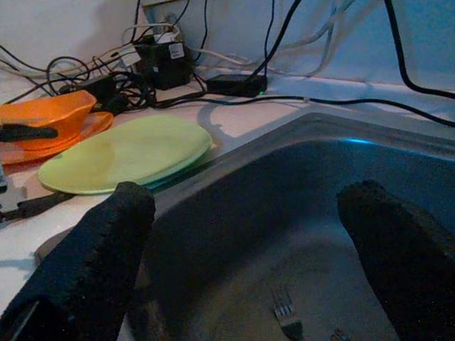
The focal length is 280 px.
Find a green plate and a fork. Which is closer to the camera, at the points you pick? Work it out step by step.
Green plate: at (146, 149), depth: about 43.9 cm
Fork: at (289, 322), depth: about 35.8 cm
Depths: 35.8 < 43.9
Closer to the camera: fork
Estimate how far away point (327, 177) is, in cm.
41.3
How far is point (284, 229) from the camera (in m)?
0.442
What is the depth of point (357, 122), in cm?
41.7
